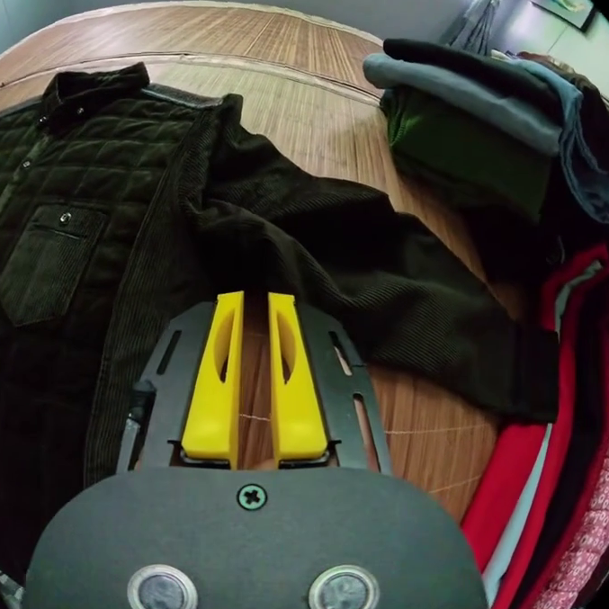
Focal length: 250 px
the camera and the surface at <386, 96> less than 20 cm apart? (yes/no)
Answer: No.
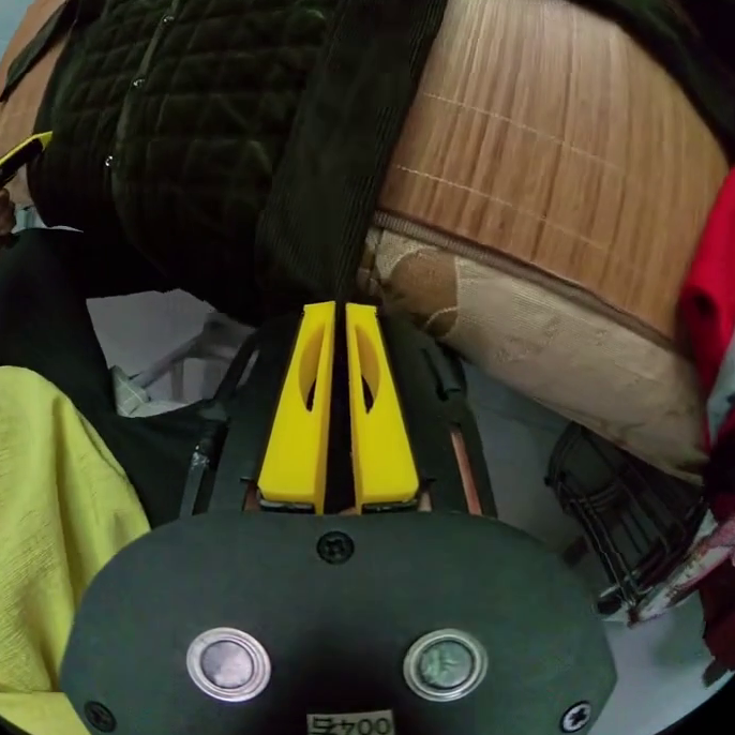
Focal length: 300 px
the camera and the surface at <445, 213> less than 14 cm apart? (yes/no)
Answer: No.
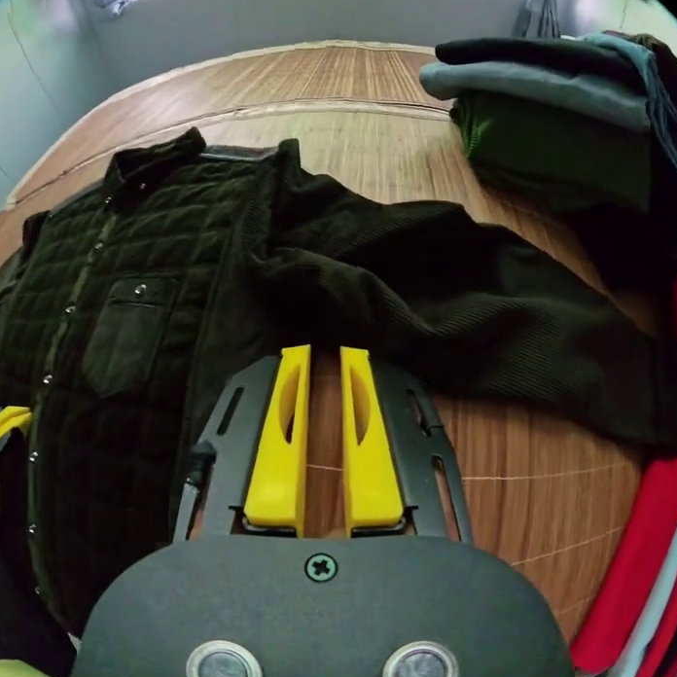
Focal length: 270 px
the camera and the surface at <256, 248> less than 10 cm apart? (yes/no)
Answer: No.
